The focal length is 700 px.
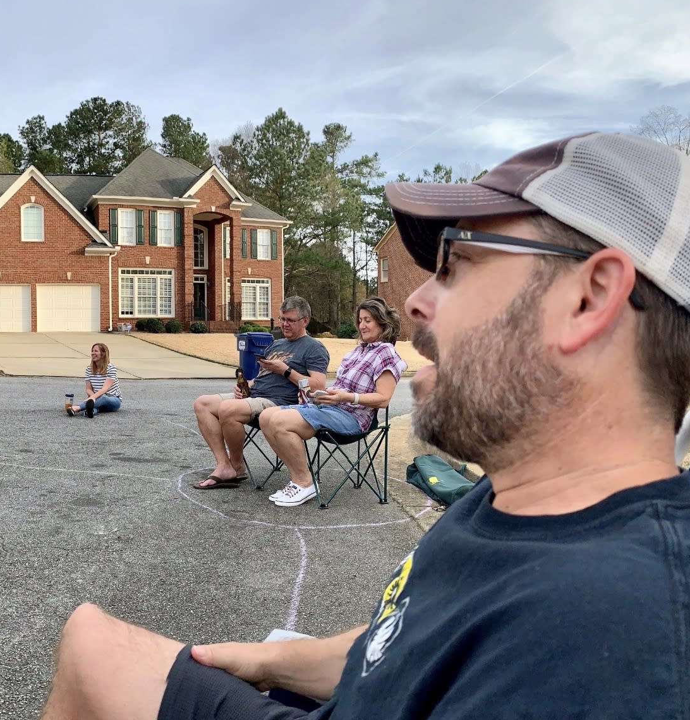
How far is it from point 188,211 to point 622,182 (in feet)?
109

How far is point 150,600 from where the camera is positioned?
10.6 ft

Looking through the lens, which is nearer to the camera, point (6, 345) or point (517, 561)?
point (517, 561)

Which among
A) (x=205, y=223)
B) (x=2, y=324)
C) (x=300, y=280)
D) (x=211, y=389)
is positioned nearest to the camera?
(x=211, y=389)

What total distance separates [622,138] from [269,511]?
4.13 meters

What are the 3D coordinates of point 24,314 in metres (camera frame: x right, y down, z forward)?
(-13.36, -1.91, 29.02)

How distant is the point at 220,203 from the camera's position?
108ft

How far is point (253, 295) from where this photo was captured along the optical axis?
34596 mm

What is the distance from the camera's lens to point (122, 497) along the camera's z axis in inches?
200

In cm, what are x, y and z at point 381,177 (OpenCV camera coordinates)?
(253, -1275, 4862)

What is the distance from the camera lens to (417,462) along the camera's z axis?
16.2 feet

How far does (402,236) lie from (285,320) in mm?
4452

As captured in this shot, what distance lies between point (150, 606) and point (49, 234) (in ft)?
96.3

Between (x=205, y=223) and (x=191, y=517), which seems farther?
(x=205, y=223)

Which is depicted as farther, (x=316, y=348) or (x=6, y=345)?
(x=6, y=345)

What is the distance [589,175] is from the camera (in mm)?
1057

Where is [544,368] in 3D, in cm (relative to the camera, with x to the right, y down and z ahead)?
(31, 1, 107)

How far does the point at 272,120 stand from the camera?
4377 cm

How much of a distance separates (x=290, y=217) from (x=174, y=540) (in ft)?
131

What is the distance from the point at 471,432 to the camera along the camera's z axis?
3.72 feet

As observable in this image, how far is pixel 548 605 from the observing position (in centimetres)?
82

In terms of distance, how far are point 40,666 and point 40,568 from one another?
1111 millimetres

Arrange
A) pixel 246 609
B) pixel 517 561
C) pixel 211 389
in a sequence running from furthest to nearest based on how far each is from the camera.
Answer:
1. pixel 211 389
2. pixel 246 609
3. pixel 517 561
